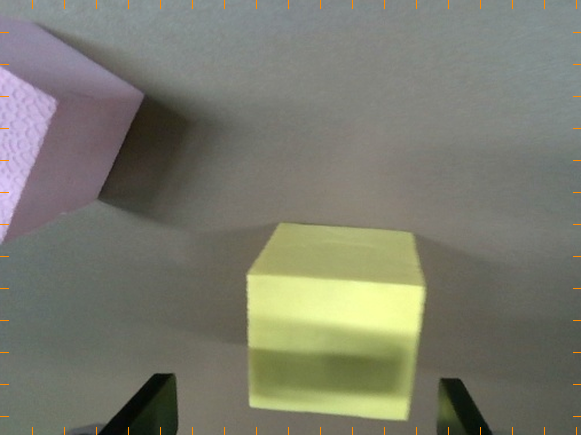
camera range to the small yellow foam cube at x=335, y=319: 15.6 cm
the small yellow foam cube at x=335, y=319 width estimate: 6.2 cm
